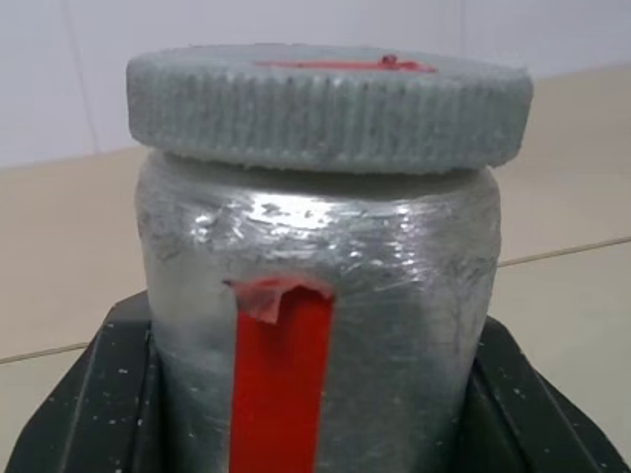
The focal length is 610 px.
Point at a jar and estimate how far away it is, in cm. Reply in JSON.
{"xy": [323, 347], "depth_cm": 5.9}
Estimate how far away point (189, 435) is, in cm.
7.0
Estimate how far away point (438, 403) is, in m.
0.065
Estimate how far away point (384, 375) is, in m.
0.061
